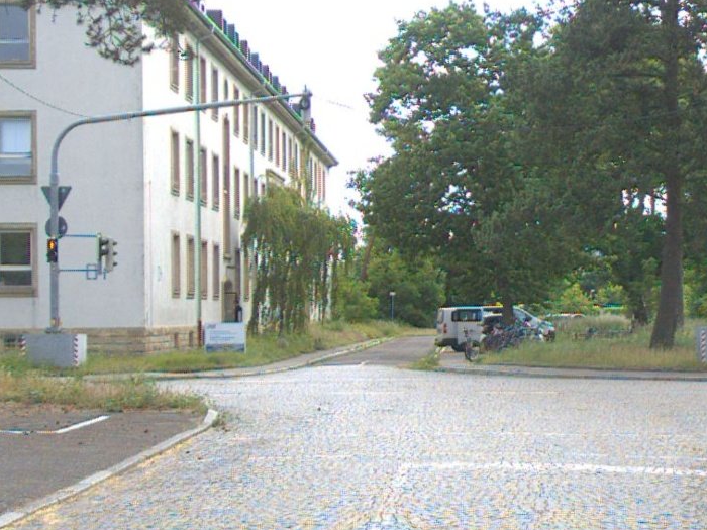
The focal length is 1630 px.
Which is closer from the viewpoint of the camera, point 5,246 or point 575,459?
point 575,459

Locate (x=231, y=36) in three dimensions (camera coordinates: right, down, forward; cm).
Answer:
(-567, -1024, 7832)

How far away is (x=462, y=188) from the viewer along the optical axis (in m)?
59.2

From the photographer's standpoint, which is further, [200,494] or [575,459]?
[575,459]

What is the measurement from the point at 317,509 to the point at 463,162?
47.2 m

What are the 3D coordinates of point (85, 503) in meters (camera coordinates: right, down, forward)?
(-2.33, 1.99, 14.52)

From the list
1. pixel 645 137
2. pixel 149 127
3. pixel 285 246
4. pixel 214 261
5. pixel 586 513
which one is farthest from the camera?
pixel 285 246

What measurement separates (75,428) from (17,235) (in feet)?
118

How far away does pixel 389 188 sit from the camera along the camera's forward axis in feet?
204

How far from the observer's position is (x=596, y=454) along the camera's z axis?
1750 cm

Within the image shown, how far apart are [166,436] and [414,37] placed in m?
43.9

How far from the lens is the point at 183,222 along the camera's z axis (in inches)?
2377

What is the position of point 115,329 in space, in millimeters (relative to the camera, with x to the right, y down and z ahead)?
(-7594, 1984, 53569)

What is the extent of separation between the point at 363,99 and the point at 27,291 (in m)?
15.5

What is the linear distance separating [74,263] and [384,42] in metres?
15.7

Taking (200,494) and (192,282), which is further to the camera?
(192,282)

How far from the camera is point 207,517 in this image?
1266cm

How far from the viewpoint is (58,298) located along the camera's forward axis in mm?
44542

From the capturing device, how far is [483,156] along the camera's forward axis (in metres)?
59.7

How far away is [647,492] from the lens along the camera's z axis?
14125mm

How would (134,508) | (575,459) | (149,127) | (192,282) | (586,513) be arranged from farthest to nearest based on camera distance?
(192,282) → (149,127) → (575,459) → (134,508) → (586,513)

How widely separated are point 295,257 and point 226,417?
156ft

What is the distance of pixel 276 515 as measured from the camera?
12.5m
